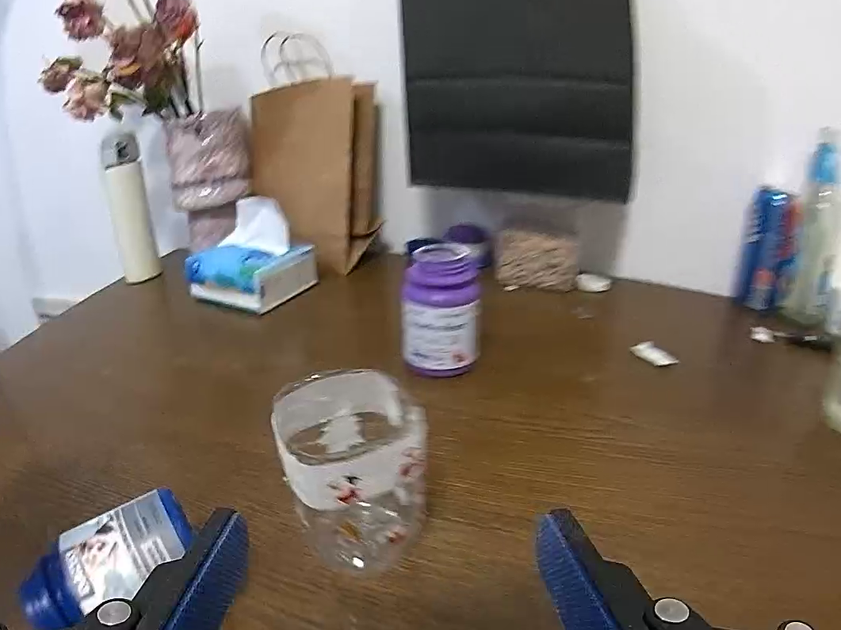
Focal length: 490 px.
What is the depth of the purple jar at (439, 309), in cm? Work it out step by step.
Actual size ≈ 6.1 cm
Endpoints: (402, 309), (478, 309)
Size in the image = 478 − 402 = 76 px
Depth = focal length × actual size / size in the image = 490 × 6.1 / 76 = 39.3 cm
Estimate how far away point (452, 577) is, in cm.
24.3
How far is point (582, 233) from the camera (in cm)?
59.6
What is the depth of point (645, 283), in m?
0.583
